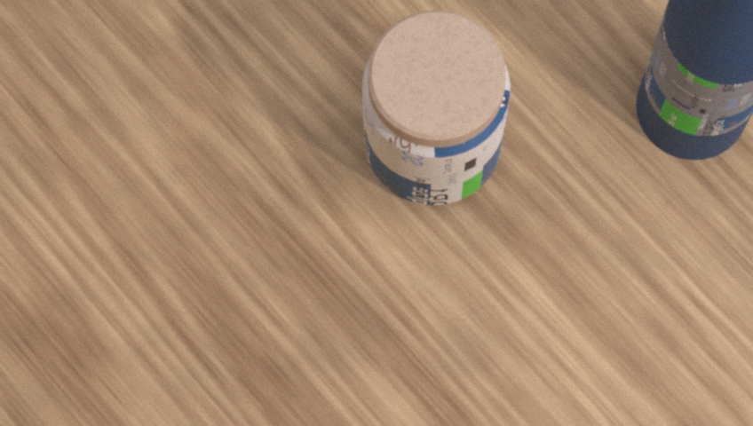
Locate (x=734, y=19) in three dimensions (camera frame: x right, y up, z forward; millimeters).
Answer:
(162, 87, 905)

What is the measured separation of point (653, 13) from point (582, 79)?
55mm

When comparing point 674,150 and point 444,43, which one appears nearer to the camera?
point 444,43

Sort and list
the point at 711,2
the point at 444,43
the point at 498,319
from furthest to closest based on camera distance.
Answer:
the point at 498,319
the point at 444,43
the point at 711,2

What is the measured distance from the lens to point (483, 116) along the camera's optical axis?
0.96 meters

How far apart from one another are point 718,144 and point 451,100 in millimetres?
164

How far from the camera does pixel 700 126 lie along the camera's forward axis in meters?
1.01

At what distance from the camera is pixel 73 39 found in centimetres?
108.6

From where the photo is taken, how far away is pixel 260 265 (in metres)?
1.05

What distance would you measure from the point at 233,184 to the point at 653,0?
24.9 centimetres

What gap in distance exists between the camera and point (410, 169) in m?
1.00

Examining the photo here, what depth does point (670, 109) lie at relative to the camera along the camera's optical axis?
1009 millimetres

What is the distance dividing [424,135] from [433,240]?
0.11m

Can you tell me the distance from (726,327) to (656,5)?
7.14 inches

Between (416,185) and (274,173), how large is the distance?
0.281 ft

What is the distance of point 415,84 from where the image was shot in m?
0.96

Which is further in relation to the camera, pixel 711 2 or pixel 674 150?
pixel 674 150

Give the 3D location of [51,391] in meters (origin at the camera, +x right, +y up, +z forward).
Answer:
(-0.167, -0.092, 1.031)

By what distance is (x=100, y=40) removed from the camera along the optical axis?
1086mm

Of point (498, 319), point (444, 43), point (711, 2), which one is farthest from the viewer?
point (498, 319)

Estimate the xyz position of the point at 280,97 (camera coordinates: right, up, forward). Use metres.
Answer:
(-0.052, 0.062, 1.076)

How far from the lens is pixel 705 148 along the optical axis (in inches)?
41.16
